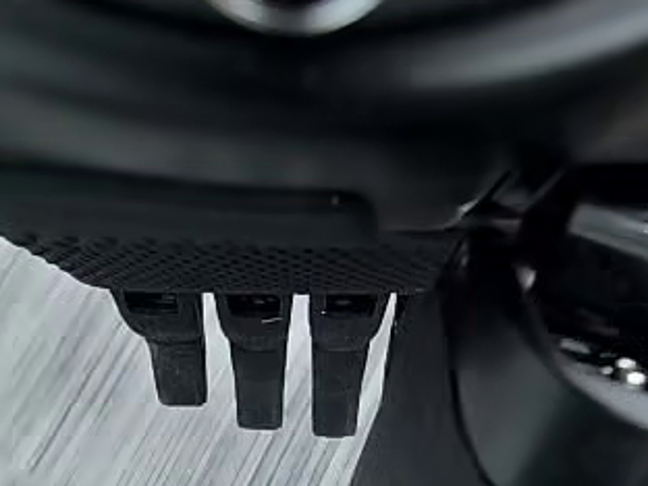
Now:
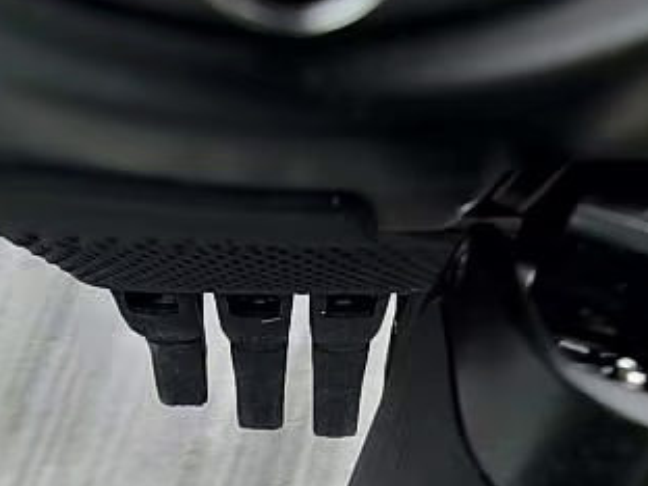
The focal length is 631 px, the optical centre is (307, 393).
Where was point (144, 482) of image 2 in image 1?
[179, 444]
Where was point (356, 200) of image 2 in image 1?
on the gripper
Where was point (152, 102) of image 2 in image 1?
on the gripper
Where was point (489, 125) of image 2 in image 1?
on the gripper
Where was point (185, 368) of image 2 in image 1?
on the gripper
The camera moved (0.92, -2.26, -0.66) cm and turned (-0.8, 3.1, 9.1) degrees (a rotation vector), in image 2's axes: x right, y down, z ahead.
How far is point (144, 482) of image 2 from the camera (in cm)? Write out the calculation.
In image 1: (179, 444)
Lens distortion: small
Without the rotation = (179, 444) rotated by (0.8, -3.1, -9.1) degrees = (152, 458)
Disparity in y = 458 - 482 = -24 px
Pixels from centre = 458 - 393 = 65 px
Depth = (focal length × move down - pixels from centre × move ahead) / disparity = (631 × (-2.26) - 65 × (-0.66)) / (-24) = (-1426.06 - (-42.9)) / (-24) = -1383.16 / (-24) = 57.6 cm
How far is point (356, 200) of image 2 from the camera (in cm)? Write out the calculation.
In image 1: it moves with the camera, so can't triangulate
Estimated depth ≈ 5.9 cm
